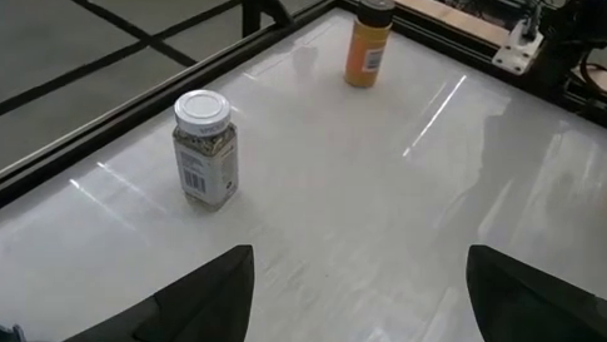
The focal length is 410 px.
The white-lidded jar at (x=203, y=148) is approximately 5.3 cm in width.
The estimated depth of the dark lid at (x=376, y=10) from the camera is 48.9 cm.
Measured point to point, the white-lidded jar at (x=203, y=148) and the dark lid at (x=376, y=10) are 29.0 cm apart.
